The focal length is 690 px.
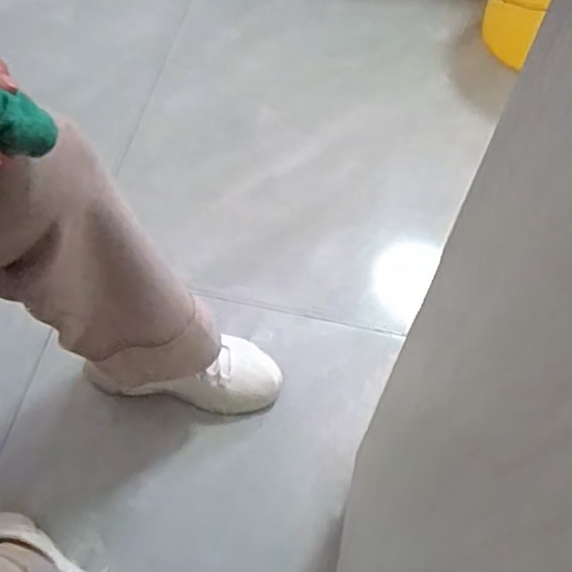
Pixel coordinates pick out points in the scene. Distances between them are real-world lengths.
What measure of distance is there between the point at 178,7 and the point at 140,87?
0.180 m

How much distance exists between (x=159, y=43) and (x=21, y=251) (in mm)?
661

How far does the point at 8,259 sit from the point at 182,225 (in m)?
0.426

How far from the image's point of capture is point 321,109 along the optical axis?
3.506 feet

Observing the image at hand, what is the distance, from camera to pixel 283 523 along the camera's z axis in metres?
0.806

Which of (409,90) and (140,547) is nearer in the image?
(140,547)

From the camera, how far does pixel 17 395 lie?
90.1 centimetres

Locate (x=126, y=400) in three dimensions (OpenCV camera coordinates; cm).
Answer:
(-19.7, 14.0, 86.3)

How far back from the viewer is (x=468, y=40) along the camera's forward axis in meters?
1.103

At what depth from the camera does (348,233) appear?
38.35 inches

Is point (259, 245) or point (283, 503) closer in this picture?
point (283, 503)

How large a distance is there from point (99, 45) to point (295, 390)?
647mm

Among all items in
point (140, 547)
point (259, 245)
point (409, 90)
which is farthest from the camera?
point (409, 90)

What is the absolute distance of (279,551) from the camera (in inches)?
31.35

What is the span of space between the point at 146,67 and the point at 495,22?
0.558 meters

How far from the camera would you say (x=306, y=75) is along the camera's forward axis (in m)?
1.085

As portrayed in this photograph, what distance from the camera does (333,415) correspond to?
0.845 meters

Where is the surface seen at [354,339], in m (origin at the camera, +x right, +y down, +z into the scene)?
(0.090, 0.068, 0.896)

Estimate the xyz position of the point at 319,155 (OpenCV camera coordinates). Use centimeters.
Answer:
(5.2, -19.9, 103.5)

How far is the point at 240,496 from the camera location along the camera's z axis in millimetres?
816

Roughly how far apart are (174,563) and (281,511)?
0.428ft

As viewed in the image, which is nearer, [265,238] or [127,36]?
[265,238]

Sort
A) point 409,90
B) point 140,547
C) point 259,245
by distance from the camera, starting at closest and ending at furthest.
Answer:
point 140,547, point 259,245, point 409,90
